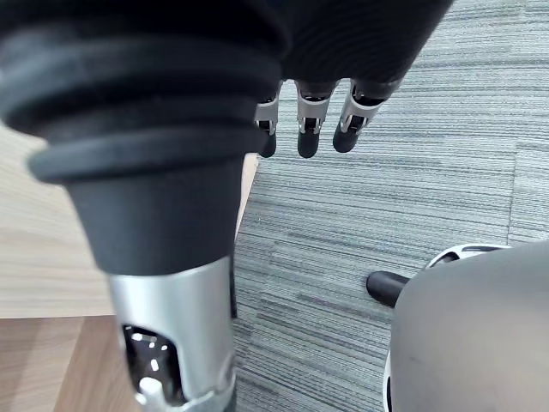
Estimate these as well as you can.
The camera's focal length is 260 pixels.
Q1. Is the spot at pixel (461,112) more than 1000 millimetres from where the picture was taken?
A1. Nope.

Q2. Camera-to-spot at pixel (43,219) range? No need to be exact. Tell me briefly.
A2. 286 millimetres or so.

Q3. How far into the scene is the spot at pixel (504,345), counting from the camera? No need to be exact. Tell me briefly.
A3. Somewhere near 125 millimetres.

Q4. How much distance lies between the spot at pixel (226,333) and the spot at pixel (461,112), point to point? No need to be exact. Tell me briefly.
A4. About 760 millimetres.

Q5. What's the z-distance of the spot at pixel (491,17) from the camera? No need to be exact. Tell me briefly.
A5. Close to 634 millimetres.

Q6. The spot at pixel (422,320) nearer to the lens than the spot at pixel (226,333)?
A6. Nope.

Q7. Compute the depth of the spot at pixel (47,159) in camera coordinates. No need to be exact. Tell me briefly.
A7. It's 49 millimetres away.

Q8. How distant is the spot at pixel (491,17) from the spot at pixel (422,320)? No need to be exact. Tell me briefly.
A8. 870 millimetres or so.

